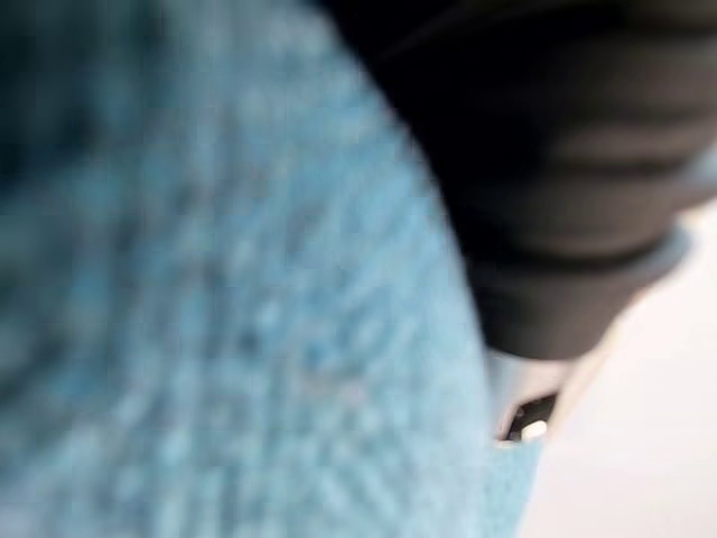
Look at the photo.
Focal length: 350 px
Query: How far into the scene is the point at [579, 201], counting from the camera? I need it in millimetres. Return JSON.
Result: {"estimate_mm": 76}
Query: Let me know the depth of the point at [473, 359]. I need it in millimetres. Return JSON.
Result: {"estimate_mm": 94}
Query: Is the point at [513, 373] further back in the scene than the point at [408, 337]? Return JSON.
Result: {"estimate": true}
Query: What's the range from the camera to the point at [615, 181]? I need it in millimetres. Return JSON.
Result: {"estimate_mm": 73}
